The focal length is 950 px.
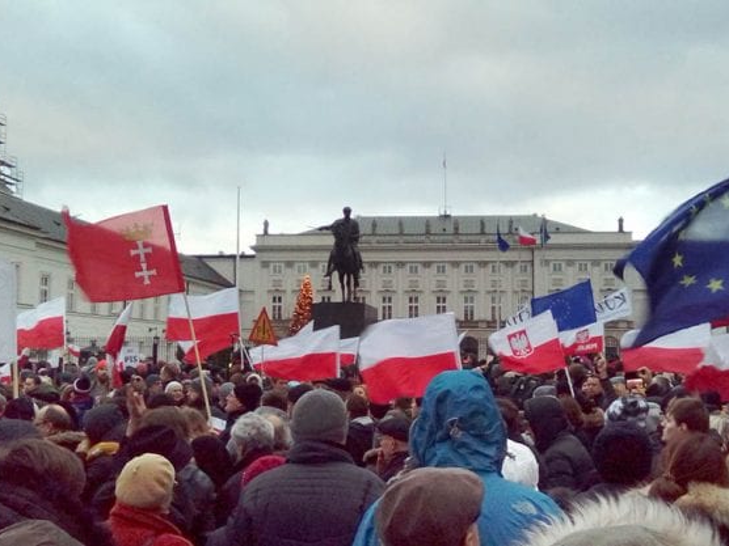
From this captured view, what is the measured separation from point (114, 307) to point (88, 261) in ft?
185

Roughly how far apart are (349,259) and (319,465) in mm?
21486

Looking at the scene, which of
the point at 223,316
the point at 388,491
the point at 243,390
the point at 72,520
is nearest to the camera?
the point at 388,491

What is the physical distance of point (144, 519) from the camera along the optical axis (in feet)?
11.2

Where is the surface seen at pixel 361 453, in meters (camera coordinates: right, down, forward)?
(-0.02, 1.18, 6.16)

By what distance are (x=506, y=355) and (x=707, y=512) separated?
327 inches

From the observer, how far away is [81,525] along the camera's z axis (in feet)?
9.93

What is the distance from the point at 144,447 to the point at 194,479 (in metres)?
0.41

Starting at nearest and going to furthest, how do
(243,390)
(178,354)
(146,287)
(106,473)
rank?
1. (106,473)
2. (243,390)
3. (146,287)
4. (178,354)

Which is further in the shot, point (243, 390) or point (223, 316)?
point (223, 316)

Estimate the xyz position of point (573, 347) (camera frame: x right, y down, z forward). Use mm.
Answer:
(3035, 1085, 13671)

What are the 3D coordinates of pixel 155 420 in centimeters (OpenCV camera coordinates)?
(-100, 71, 454)

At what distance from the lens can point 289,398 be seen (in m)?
8.01

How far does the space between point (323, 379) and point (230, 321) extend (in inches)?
62.9

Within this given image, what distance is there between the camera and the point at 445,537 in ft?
6.19

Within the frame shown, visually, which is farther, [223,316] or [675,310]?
[223,316]

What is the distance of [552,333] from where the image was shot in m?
10.5

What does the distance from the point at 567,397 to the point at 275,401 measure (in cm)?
212

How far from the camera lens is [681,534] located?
1.36 meters

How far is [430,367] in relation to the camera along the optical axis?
26.5ft

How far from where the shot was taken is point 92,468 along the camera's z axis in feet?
15.2

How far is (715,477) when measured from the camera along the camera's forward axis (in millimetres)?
3203

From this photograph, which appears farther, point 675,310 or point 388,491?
point 675,310
